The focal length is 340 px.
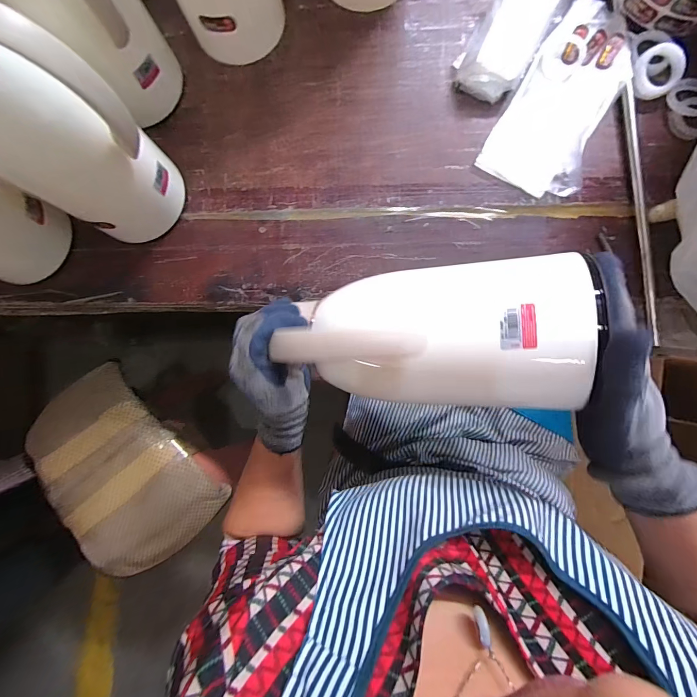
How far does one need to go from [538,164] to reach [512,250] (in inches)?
4.85

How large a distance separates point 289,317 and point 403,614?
0.780 feet

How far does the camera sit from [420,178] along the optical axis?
1.561 ft

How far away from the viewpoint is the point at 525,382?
0.909 ft

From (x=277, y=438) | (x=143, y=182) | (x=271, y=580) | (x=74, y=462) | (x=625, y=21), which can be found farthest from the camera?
(x=74, y=462)

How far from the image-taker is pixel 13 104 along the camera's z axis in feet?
0.92

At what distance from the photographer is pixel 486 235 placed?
0.47 meters

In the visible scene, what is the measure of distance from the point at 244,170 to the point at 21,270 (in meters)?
0.31

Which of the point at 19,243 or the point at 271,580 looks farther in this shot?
the point at 19,243

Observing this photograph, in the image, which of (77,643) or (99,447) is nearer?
(99,447)

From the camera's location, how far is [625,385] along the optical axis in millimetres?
238

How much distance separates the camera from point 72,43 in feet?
1.21

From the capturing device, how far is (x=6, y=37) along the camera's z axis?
0.23 meters

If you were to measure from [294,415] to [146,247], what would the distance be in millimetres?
332

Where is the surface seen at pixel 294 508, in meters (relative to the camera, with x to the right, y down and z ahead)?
(-0.064, 0.188, 0.404)

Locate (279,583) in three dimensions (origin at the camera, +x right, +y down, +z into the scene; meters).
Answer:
(-0.047, 0.160, 0.233)

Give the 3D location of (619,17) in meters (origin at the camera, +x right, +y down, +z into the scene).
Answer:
(0.368, -0.450, 0.466)

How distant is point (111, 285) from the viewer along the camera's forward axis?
480 mm

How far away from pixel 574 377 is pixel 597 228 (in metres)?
0.33

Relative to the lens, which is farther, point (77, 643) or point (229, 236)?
point (77, 643)

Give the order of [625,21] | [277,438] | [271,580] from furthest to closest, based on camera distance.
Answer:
1. [625,21]
2. [277,438]
3. [271,580]

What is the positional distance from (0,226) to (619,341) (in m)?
0.63

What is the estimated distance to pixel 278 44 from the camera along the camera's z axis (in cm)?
49.1
